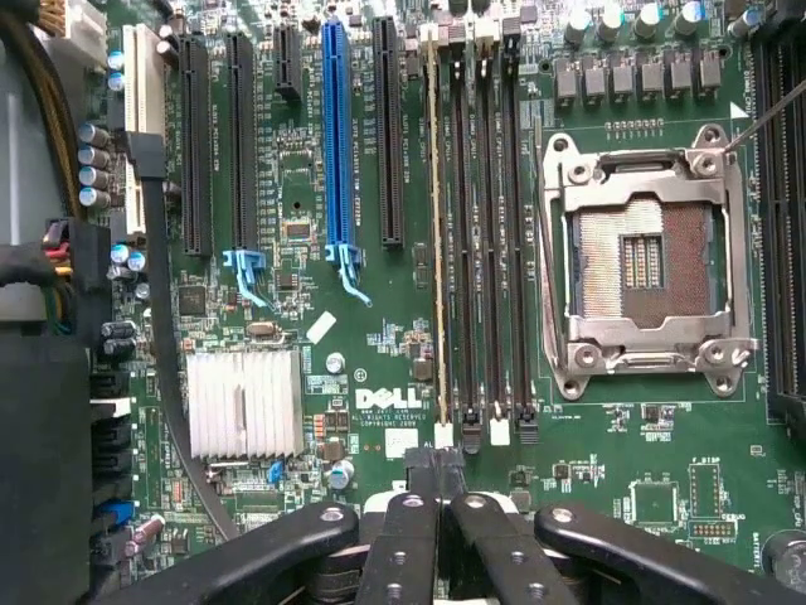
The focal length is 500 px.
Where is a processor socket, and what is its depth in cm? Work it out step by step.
Position in the image: (644, 257)
Endpoints: (642, 150), (651, 372)
Span in the image = sqrt((651 - 642)**2 + (372 - 150)**2) = 222 px
Physical span ~ 8.3 cm
Distance from the camera = focal length * physical span / span in the image = 500 * 8.3 / 222 = 18.7 cm
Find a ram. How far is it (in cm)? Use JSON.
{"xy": [436, 227], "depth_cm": 19.3}
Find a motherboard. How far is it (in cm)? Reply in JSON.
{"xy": [603, 440], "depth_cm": 19.0}
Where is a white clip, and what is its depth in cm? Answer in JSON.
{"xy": [441, 432], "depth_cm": 18.3}
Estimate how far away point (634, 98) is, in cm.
19.0
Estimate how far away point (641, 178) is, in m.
0.185
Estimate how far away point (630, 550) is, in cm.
8.8
